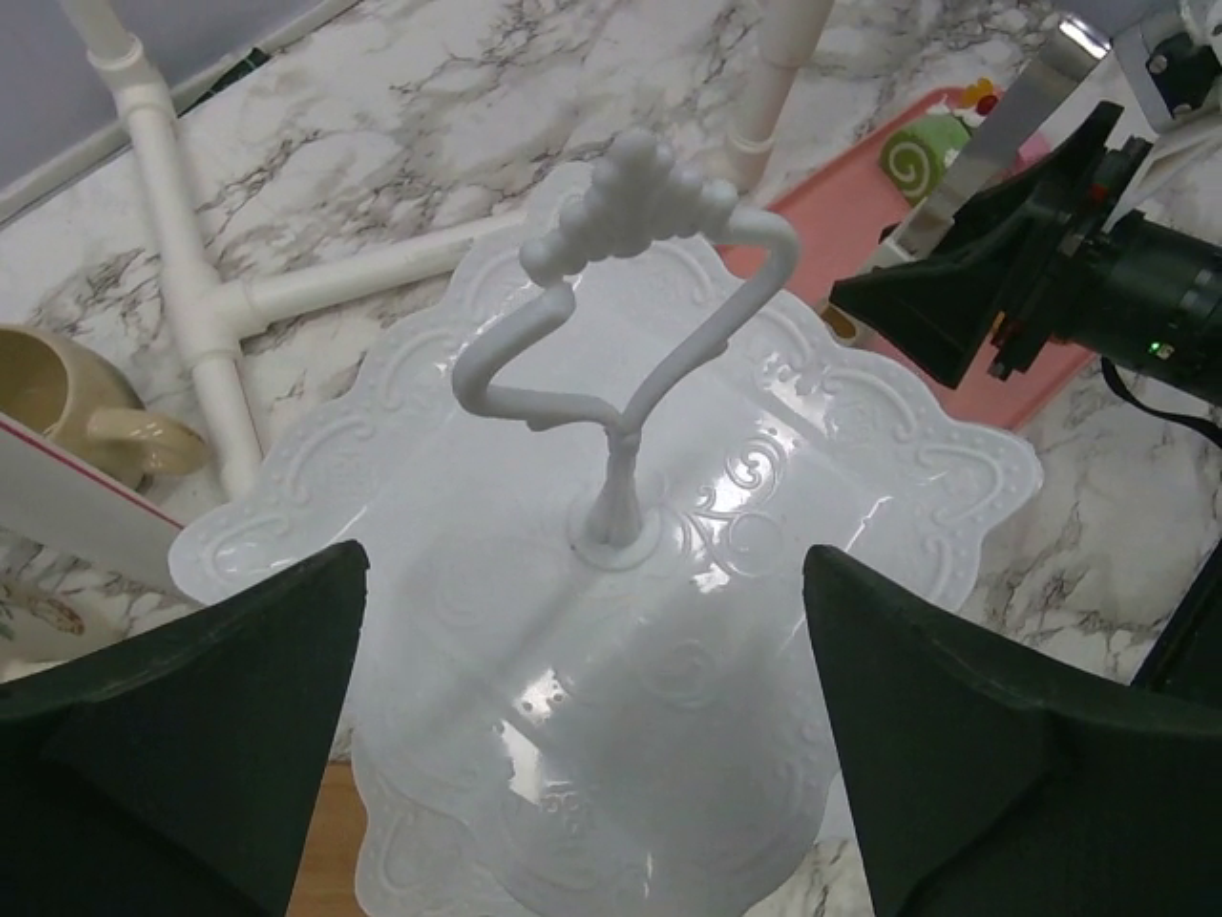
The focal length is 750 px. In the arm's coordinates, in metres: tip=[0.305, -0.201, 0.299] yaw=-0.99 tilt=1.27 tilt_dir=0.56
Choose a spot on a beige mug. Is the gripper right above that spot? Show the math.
Beige mug: at (62, 390)
Where the gripper would land: (581, 593)
Offset right in the image: about -0.272 m
Offset up in the image: about 0.147 m
Image right, in the arm's axes = (cos(yaw), sin(yaw)) = (cos(-0.99), sin(-0.99)) = (0.549, -0.836)
Image up, in the arm's axes = (-sin(yaw), cos(yaw)) = (0.836, 0.549)
Move = offset right * image right + offset up * image up = -0.272 * (0.549, -0.836) + 0.147 * (0.836, 0.549) = (-0.026, 0.308) m
New position = tip + move = (0.305, -0.201) + (-0.026, 0.308) = (0.279, 0.107) m
Length of the move = sqrt((-0.026)^2 + 0.308^2) = 0.309 m
Lined up (within 0.02 m)? 0.309 >= 0.02, so no
